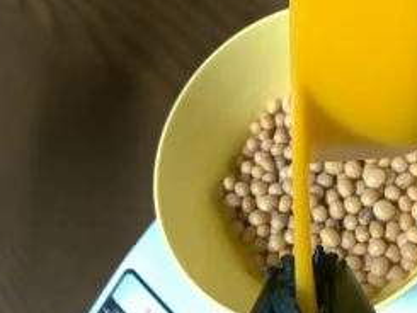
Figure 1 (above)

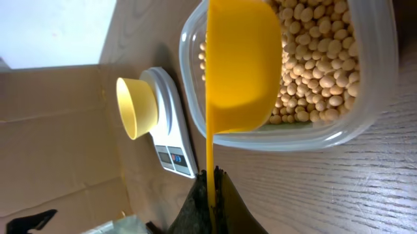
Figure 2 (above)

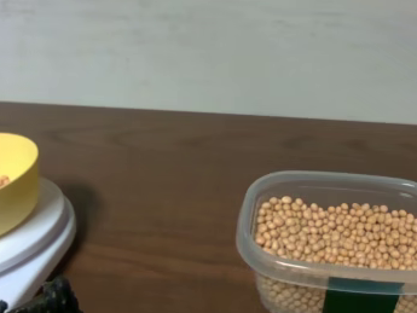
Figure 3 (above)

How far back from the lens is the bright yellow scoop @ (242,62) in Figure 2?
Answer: Roughly 0.092 m from the viewpoint.
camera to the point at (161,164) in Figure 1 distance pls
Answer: It's 0.215 m away.
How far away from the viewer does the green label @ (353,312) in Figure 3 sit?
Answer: Approximately 0.246 m.
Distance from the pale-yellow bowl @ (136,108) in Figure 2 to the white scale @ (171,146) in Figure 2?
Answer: Approximately 0.106 m.
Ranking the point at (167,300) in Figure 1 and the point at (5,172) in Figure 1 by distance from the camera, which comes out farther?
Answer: the point at (5,172) in Figure 1
